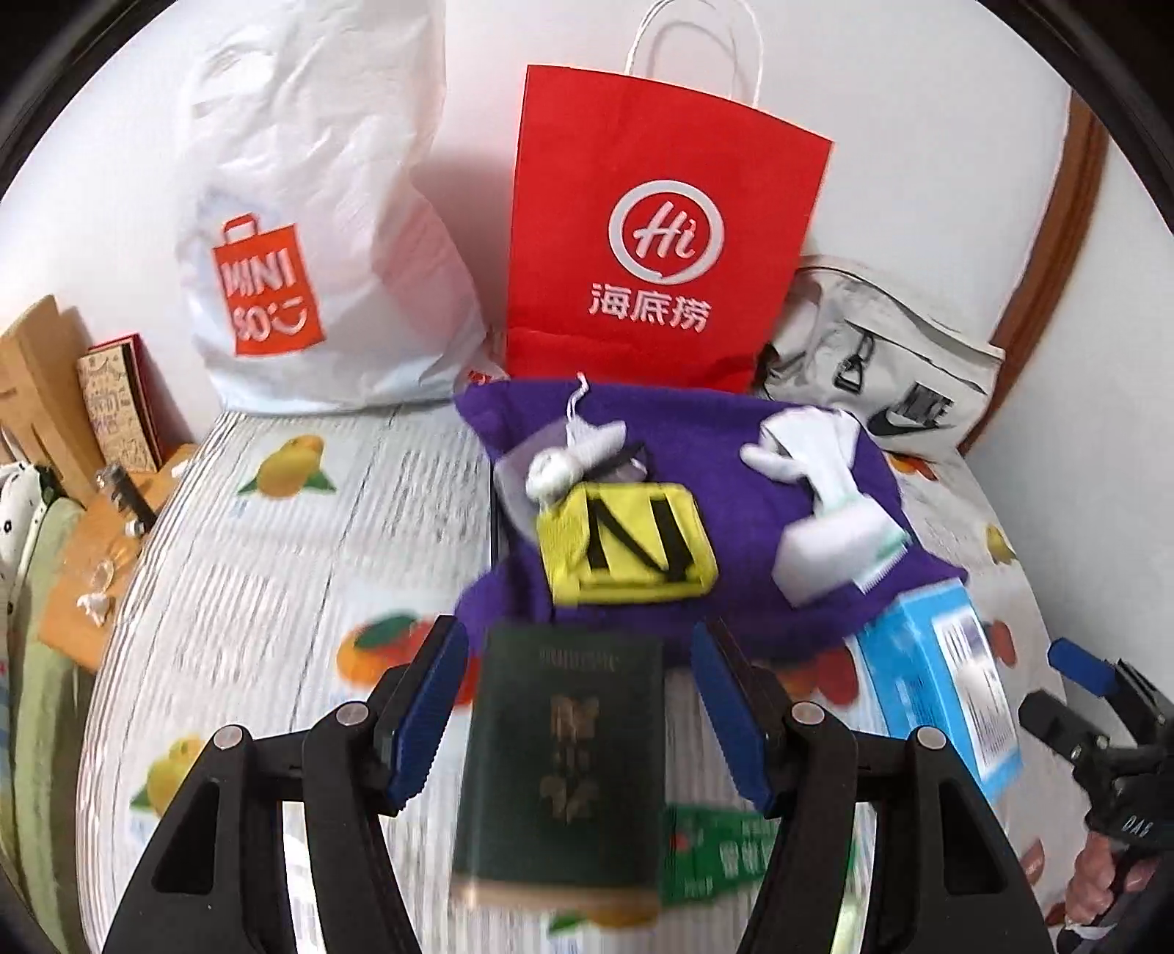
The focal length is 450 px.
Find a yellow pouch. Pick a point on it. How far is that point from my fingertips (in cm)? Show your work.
Where the fingertips would meet: pixel (578, 627), depth: about 13.1 cm
Yellow pouch: pixel (613, 541), depth: about 26.1 cm
Ahead = object depth - fingertip depth = 26.1 - 13.1 = 13.0 cm
Right of the fingertips: about 2.0 cm
Down from the fingertips: about -1.6 cm
Total distance = sqrt(ahead^2 + right^2 + down^2) = sqrt(13.0^2 + 2.0^2 + (-1.6)^2) = 13.2 cm
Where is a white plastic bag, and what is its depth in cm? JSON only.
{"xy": [328, 289], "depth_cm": 21.9}
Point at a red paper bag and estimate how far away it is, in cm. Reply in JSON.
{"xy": [662, 207], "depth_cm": 26.5}
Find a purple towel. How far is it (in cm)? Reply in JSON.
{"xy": [690, 432], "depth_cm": 36.3}
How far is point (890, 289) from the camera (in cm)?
31.3
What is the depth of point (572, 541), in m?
0.239
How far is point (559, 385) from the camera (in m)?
0.333
